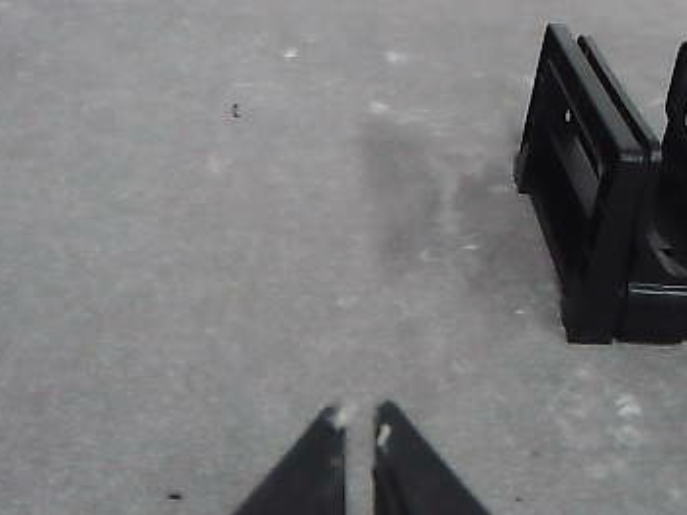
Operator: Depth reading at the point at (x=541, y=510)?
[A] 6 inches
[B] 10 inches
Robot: B
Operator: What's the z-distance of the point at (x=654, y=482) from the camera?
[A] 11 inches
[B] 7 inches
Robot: A
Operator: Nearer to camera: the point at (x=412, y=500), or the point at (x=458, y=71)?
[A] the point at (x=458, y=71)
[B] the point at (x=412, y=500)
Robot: B
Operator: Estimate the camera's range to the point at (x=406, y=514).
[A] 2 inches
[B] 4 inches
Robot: B
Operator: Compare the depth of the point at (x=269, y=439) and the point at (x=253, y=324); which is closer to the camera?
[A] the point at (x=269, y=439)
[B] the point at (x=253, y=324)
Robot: A
